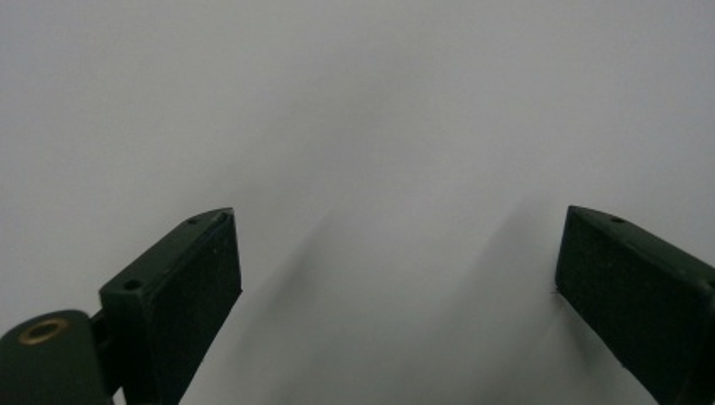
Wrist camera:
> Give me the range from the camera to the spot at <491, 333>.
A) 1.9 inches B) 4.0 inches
B) 4.0 inches
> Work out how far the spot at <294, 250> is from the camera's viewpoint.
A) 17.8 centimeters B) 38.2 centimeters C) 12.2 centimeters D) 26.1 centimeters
C) 12.2 centimeters
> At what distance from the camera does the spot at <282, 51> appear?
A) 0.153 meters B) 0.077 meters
A) 0.153 meters
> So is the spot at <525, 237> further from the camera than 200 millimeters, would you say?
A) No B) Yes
A) No
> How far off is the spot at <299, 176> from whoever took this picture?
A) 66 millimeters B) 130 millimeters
B) 130 millimeters
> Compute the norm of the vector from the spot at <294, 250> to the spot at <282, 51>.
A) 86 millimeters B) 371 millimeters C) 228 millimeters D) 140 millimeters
A) 86 millimeters
